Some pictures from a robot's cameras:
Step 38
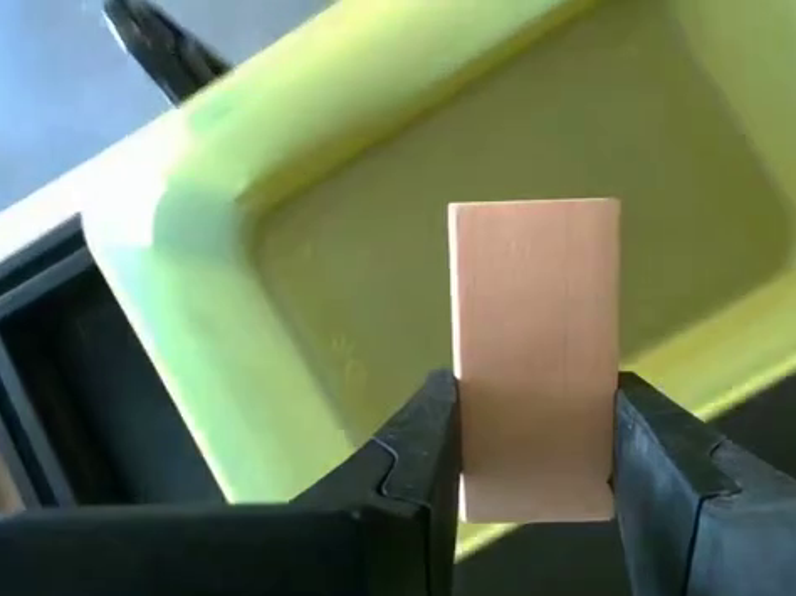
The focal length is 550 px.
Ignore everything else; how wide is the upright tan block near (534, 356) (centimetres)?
around 2.8 cm
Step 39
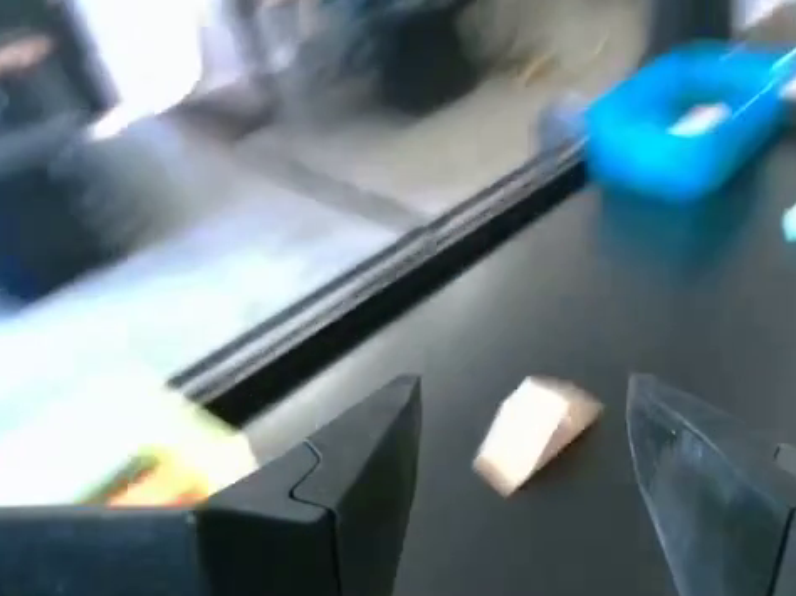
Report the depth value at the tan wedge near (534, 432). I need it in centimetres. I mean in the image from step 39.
around 27.3 cm
